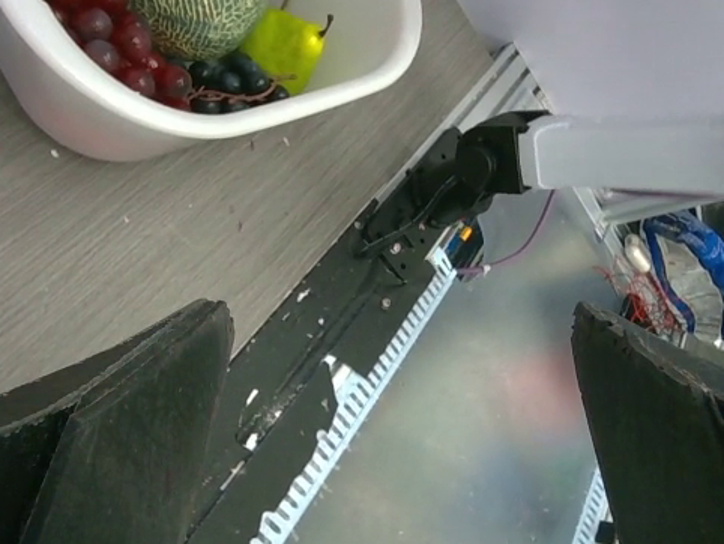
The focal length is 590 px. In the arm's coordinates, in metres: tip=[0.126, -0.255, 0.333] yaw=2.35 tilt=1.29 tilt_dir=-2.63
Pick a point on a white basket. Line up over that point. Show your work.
White basket: at (92, 110)
Where the gripper would land: (69, 383)
Error right in the picture ≈ -0.038 m, after correcting for the viewing angle (in raw pixels, the point is right of the landing spot)
Error up in the picture ≈ 0.129 m
Picture right, in the arm's axes = (cos(yaw), sin(yaw)) = (cos(2.35), sin(2.35)) = (-0.703, 0.711)
Picture up, in the arm's axes = (-sin(yaw), cos(yaw)) = (-0.711, -0.703)
Move = error right * picture right + error up * picture up = -0.038 * (-0.703, 0.711) + 0.129 * (-0.711, -0.703) = (-0.065, -0.118) m
New position = tip + move = (0.126, -0.255) + (-0.065, -0.118) = (0.061, -0.373) m
Distance to move = sqrt((-0.065)^2 + (-0.118)^2) = 0.135 m
Lined up before the move (within 0.02 m)? 0.135 >= 0.02, so no
